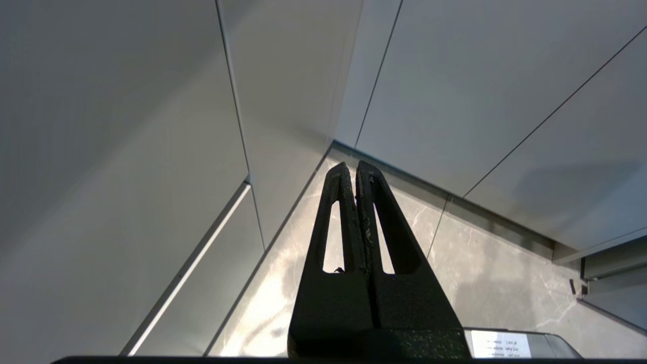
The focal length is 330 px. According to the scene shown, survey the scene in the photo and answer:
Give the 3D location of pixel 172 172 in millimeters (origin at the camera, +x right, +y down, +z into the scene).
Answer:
(-125, -12, 275)

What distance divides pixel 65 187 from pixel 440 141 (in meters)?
0.711

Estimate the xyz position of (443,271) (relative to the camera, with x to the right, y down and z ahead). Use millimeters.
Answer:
(330, 231, 887)

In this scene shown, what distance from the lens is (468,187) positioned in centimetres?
83.4

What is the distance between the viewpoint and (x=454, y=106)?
2.165 ft

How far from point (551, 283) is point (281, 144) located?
85.7 centimetres

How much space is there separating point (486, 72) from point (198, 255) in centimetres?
55.3

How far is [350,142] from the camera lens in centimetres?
90.9

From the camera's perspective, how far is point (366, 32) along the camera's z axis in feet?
2.022

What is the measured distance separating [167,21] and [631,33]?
0.574m

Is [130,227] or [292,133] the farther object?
[292,133]

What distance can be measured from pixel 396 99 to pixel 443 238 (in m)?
0.441

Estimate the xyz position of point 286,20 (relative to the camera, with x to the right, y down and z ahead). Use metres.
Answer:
(-0.036, -0.174, 0.341)

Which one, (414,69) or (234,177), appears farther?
(414,69)

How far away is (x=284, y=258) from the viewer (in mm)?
859

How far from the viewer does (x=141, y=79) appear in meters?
0.202

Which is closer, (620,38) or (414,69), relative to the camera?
(620,38)

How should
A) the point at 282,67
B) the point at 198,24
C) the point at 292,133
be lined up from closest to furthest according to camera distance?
the point at 198,24 → the point at 282,67 → the point at 292,133

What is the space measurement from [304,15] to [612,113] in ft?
1.725

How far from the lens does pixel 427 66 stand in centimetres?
61.7

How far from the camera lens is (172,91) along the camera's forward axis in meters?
0.231

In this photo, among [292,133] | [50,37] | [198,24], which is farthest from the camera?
[292,133]

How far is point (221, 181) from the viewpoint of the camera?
365 millimetres
